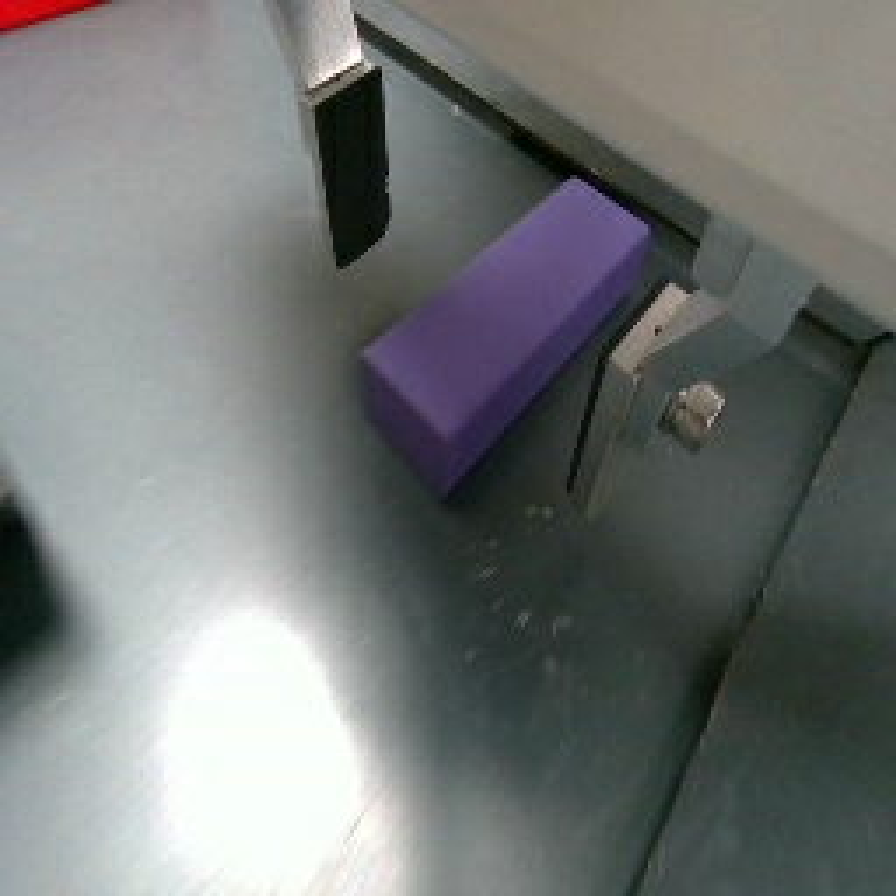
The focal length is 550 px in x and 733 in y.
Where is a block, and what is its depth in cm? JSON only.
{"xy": [449, 379], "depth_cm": 14.2}
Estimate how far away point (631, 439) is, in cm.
12.3
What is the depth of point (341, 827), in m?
0.110
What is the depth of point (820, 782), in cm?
9.9
